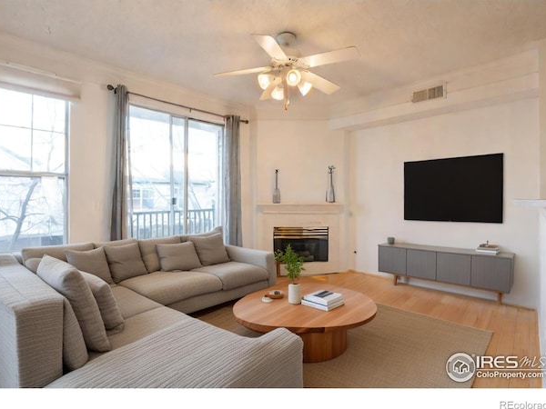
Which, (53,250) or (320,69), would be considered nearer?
(53,250)

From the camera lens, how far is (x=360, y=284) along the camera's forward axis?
4.28m

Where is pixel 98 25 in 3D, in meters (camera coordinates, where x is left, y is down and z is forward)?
(1.57, -1.61, 2.60)

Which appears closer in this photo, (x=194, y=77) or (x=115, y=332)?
(x=115, y=332)

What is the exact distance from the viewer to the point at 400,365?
2.16m

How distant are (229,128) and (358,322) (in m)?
3.47

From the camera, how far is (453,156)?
3962mm

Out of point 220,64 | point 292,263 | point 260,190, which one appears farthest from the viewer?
point 260,190

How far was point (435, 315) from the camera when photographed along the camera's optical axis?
3139 mm

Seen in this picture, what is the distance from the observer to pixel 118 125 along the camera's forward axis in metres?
3.44

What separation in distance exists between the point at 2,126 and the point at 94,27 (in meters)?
1.34

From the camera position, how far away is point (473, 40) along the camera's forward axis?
9.52 ft

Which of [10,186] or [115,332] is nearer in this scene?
[115,332]

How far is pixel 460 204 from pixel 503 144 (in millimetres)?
844

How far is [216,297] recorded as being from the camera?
122 inches

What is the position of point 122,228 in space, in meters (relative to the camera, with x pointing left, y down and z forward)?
(1.79, 0.29, 3.43)

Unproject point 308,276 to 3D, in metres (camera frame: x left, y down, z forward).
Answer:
(-0.57, 1.18, 4.78)

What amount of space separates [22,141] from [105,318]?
7.86ft

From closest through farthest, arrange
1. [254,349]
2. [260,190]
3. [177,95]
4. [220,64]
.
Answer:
1. [254,349]
2. [220,64]
3. [177,95]
4. [260,190]

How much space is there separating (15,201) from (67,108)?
1126 millimetres

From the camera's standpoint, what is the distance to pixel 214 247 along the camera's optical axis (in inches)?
146

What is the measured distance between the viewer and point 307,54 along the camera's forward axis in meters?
3.10

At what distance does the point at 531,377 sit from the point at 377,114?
3.45 metres
